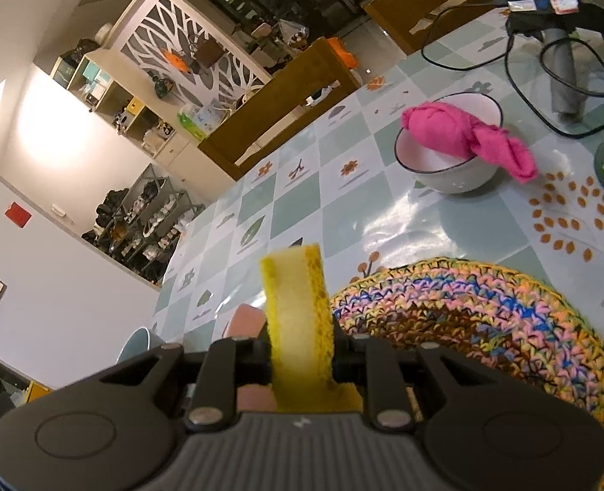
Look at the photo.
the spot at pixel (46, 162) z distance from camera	2.4m
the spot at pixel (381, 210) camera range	0.4m
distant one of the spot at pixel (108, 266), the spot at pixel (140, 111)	The spot at pixel (140, 111)
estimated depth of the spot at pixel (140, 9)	1.8m
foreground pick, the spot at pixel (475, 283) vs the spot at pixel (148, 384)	The spot at pixel (148, 384)
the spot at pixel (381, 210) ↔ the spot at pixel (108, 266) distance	1.8m
